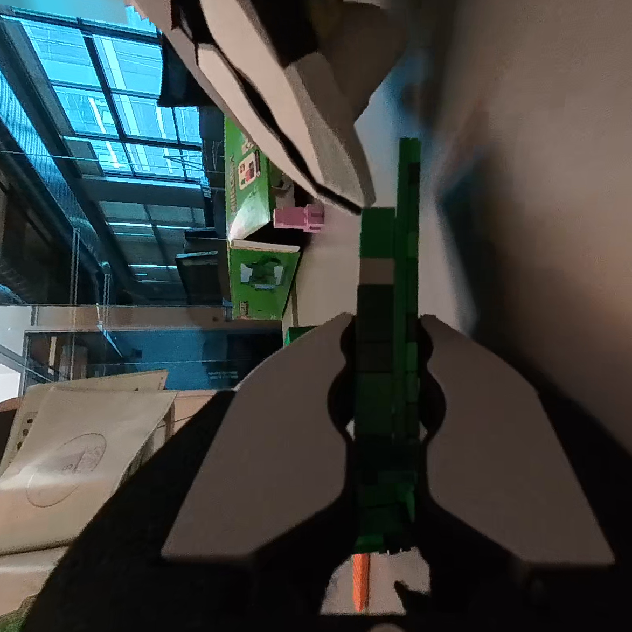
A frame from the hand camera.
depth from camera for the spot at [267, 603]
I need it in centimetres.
5.6cm
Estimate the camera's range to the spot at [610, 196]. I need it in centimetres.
7.9cm
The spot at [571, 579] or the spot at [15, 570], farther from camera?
the spot at [15, 570]
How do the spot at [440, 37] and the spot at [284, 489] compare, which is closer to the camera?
the spot at [284, 489]
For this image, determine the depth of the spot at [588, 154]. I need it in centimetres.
8.5cm
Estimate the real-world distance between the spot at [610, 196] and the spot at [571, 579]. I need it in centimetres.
7.0cm
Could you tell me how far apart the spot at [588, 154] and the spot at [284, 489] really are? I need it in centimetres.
8.9cm
